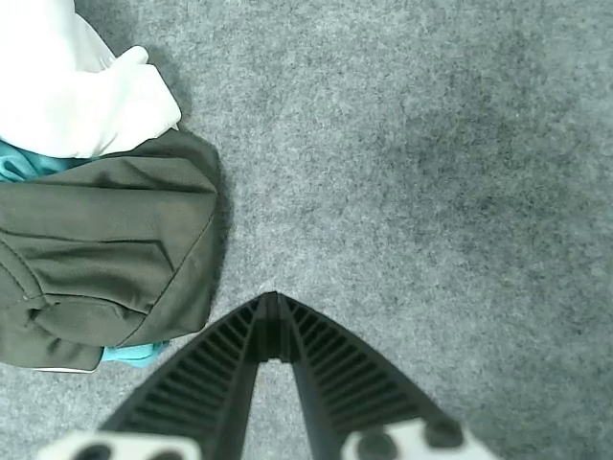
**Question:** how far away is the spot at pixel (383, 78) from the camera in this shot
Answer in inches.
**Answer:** 8.9 inches

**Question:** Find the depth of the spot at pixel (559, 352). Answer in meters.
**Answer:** 0.221 meters

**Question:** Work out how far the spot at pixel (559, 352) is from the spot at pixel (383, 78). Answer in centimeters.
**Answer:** 16.7 centimeters

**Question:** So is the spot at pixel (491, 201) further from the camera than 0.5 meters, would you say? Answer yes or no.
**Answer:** No

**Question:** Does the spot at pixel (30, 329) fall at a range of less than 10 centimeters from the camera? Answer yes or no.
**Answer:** No

